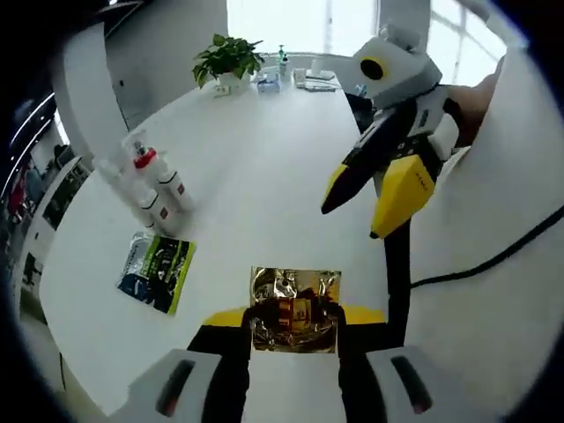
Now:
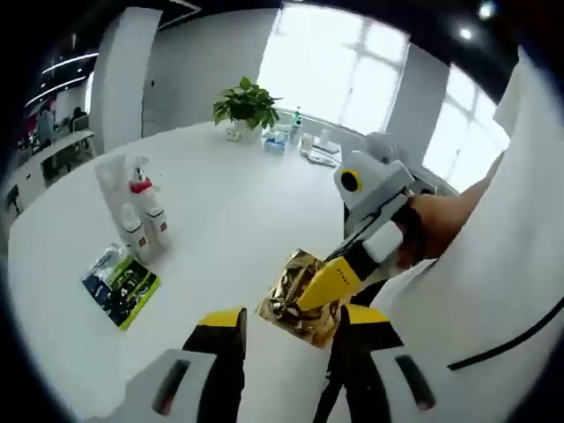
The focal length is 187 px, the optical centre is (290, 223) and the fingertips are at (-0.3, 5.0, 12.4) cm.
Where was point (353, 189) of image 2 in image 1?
[378, 76]
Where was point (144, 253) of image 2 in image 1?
[169, 225]
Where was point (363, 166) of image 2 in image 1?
[386, 54]
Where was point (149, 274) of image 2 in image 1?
[181, 243]
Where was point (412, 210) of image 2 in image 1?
[451, 99]
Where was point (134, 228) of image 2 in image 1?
[151, 202]
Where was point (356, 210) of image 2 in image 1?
[379, 99]
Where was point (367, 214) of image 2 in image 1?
[393, 104]
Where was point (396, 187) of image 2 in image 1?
[431, 78]
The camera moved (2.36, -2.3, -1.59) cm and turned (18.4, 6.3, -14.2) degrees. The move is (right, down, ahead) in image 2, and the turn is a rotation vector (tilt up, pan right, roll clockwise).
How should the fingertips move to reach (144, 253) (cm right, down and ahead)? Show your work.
Match in image 1: (169, 225)
Lens distortion: too large to triangulate
Depth by eye ≈ 23.9 cm
Right of the camera ≈ -24.5 cm
Down from the camera ≈ 5.1 cm
Offset = (right, down, depth) - fingertips = (-24.5, 5.1, 23.9) - (-0.3, 5.0, 12.4) = (-24.2, 0.1, 11.5) cm
If I closed now, would that point be between the fingertips? no
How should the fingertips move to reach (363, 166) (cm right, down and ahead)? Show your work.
Match in image 1: (386, 54)
Lens distortion: too large to triangulate
Depth by eye ≈ 16.8 cm
Right of the camera ≈ 7.2 cm
Down from the camera ≈ -5.5 cm
Offset = (right, down, depth) - fingertips = (7.2, -5.5, 16.8) - (-0.3, 5.0, 12.4) = (7.5, -10.5, 4.4) cm
If I closed now, would that point be between the fingertips? no
